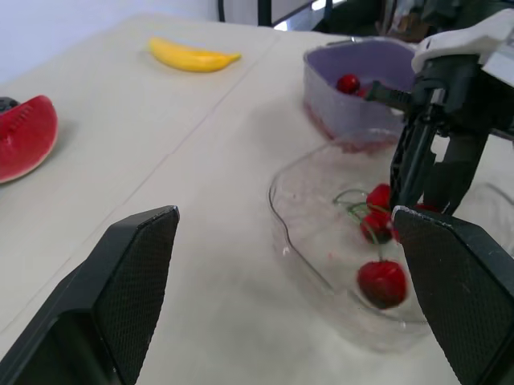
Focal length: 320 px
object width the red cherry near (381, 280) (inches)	1.4
